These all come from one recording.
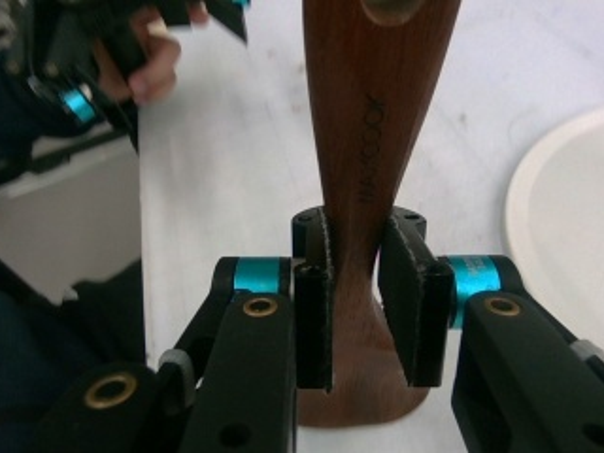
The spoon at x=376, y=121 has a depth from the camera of seven centimetres.
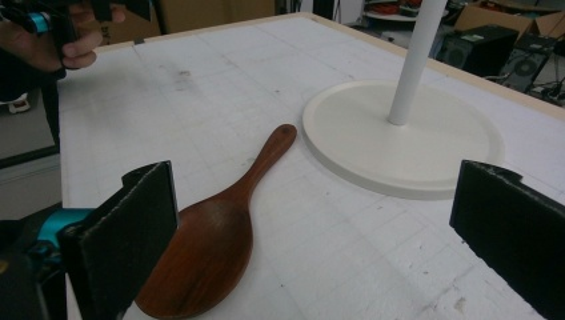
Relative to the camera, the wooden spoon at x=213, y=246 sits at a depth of nineteen centimetres.
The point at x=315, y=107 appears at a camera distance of thirty-four centimetres.
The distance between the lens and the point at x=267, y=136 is thirty-one centimetres.
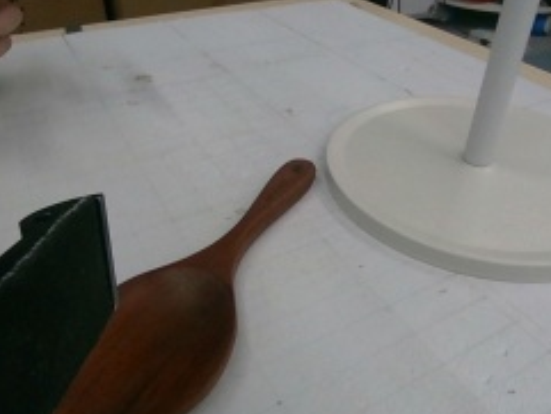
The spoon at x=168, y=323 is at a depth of twenty-two centimetres.
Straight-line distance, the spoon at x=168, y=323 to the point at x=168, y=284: two centimetres.
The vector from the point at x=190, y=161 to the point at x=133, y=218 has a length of seven centimetres.
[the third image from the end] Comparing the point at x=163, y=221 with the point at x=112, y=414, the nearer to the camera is the point at x=112, y=414.
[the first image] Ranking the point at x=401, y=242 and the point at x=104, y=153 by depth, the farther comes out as the point at x=104, y=153.
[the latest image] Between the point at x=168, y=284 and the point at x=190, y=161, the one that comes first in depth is the point at x=168, y=284.
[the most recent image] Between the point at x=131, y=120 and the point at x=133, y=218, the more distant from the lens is the point at x=131, y=120.
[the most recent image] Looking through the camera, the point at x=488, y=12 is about two hundred fifty-five centimetres away.
